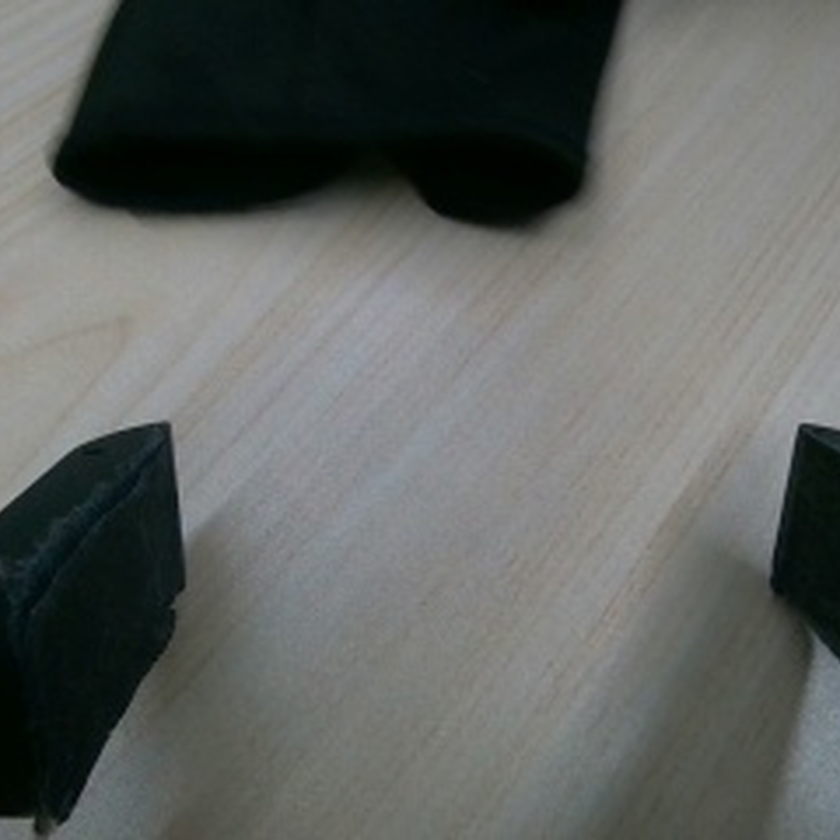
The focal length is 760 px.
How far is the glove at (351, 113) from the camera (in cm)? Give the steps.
Actual size ≈ 9.8 cm
Opposite edges: (75, 113), (593, 113)
Apparent size = 593 − 75 = 518 px
Depth = focal length × actual size / apparent size = 760 × 9.8 / 518 = 14.4 cm
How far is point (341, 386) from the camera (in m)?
0.12
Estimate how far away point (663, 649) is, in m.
0.10
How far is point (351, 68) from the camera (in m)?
0.15
